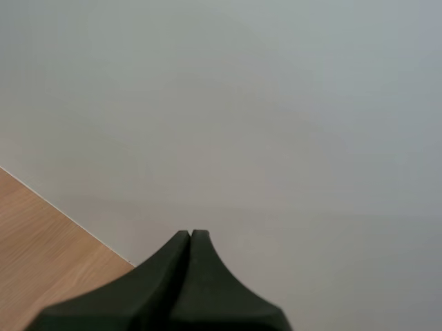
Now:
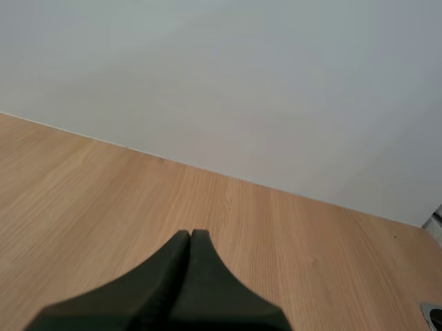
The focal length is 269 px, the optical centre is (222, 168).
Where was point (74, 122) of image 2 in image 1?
[87, 224]
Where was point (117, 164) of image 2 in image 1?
hidden
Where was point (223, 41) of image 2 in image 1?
[239, 234]
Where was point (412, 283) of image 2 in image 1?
out of view
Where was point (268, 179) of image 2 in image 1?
out of view
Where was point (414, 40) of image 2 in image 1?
out of view
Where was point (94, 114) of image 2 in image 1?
[106, 227]
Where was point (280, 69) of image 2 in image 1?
[293, 279]
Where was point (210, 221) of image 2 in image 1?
out of view
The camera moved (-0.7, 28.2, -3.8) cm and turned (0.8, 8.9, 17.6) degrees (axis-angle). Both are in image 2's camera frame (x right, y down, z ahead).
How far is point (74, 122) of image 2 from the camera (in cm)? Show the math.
In image 1: (87, 224)
Lens distortion: small
Without the rotation = (87, 224) rotated by (-0.8, -8.9, -17.6) degrees = (57, 282)
Disparity in y = 282 − 122 = 160 px
Pixels from centre = 282 − 168 = 114 px
Depth = (focal length × move down − pixels from centre × move ahead) / disparity = (269 × 28.2 − 114 × (-3.8)) / 160 = (7585.8 − (-433.2)) / 160 = 8019 / 160 = 50.1 cm
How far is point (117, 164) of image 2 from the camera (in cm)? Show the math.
In image 1: hidden, so can't triangulate
Depth by eye ≈ 45.7 cm
